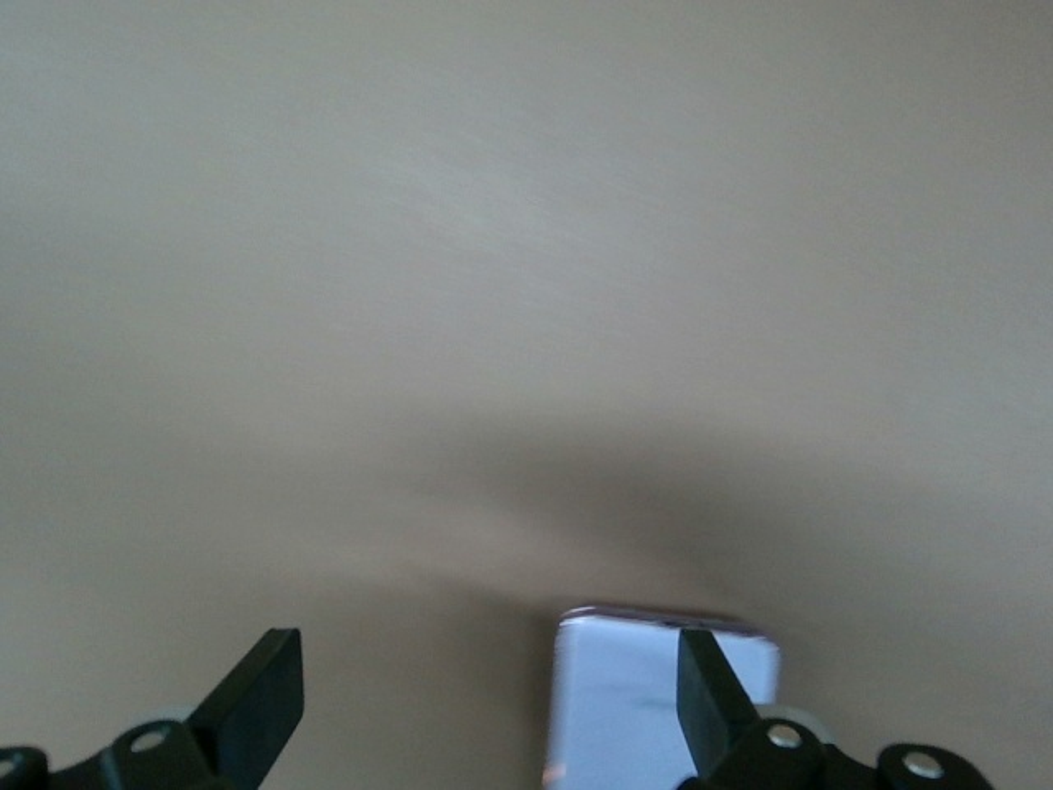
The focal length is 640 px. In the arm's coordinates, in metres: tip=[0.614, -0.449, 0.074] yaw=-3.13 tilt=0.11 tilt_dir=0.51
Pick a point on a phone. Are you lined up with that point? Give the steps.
Phone: at (616, 739)
Going straight down, the gripper lands at: (523, 538)
Offset right in the image ~ 0.033 m
Offset up in the image ~ -0.069 m
Image right, in the arm's axes = (cos(yaw), sin(yaw)) = (cos(-3.13), sin(-3.13)) = (-1.000, -0.012)
Image up, in the arm's axes = (-sin(yaw), cos(yaw)) = (0.012, -1.000)
Move = offset right * image right + offset up * image up = 0.033 * (-1.000, -0.012) + (-0.069) * (0.012, -1.000) = (-0.034, 0.069) m
Target = tip + move = (0.614, -0.449) + (-0.034, 0.069) = (0.580, -0.380) m
Distance to move = sqrt((-0.034)**2 + 0.069**2) = 0.077 m
Lined up (within 0.02 m)? 0.077 >= 0.02, so no
